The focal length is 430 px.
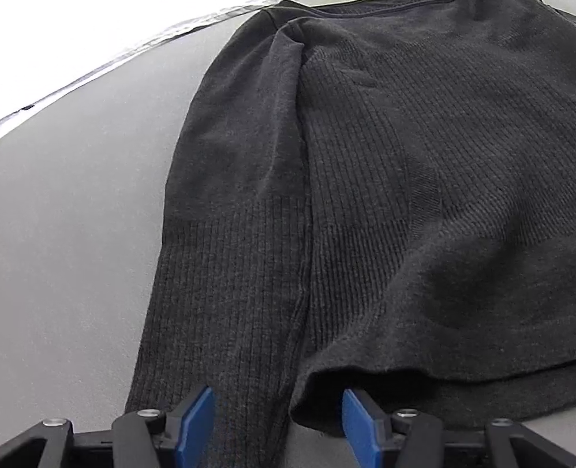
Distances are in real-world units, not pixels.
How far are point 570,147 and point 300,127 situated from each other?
175 millimetres

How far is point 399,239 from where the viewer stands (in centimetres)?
20.6

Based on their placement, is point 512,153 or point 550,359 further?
point 512,153

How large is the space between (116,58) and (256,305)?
20.95 inches

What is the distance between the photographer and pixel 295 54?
0.335 metres

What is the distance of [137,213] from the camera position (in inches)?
11.49

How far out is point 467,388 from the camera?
143mm

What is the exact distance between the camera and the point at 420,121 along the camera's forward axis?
26.1cm

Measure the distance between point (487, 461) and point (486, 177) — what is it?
0.559 feet

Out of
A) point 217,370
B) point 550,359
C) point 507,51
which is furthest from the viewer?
point 507,51

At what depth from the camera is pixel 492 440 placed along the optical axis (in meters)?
0.080

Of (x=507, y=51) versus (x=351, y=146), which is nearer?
(x=351, y=146)

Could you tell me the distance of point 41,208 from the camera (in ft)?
1.143

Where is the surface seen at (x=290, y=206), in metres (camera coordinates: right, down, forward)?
(0.001, -0.015, 0.234)

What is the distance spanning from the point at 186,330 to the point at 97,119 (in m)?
0.331

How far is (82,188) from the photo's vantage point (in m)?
0.342

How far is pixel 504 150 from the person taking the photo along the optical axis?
22.3 cm

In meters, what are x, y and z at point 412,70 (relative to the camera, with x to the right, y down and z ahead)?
(0.094, -0.126, 0.301)

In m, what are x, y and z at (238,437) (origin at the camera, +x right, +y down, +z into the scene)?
(-0.019, 0.079, 0.153)

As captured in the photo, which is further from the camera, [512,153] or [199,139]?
[199,139]

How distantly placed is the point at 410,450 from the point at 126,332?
0.187 m

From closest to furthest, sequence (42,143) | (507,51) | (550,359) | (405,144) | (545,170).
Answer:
(550,359)
(545,170)
(405,144)
(507,51)
(42,143)

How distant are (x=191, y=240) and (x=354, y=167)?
0.336 ft
